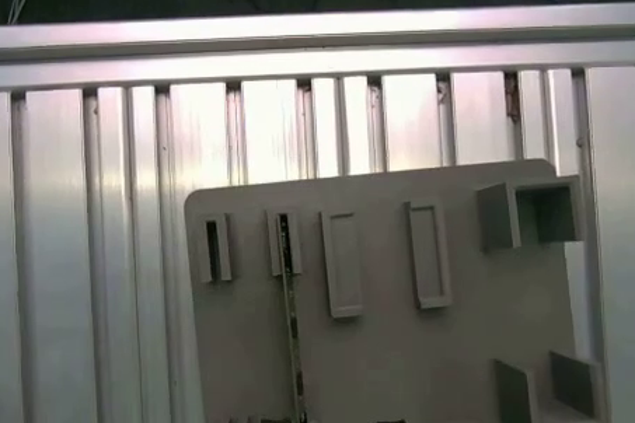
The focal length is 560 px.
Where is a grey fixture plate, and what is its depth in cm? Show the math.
Position in the image: (410, 349)
Edge pixels: (202, 380), (572, 344)
Apparent span = √((572 - 202)² + (380 - 344)²) = 372 px
Real span ≈ 20.4 cm
Distance from the camera = focal length × real span / apparent span = 560 × 20.4 / 372 = 30.7 cm
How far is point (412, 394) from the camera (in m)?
0.30
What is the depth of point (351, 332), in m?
0.30
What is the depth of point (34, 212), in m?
0.31
